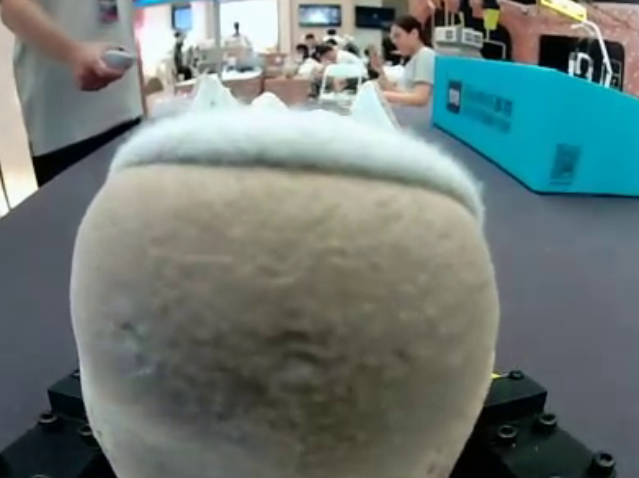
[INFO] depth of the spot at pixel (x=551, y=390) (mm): 125
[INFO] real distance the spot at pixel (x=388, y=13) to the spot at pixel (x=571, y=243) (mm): 6740
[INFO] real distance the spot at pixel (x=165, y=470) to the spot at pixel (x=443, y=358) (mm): 45
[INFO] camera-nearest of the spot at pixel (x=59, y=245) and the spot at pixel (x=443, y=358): spot at pixel (x=443, y=358)
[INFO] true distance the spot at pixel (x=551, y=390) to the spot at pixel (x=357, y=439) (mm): 142
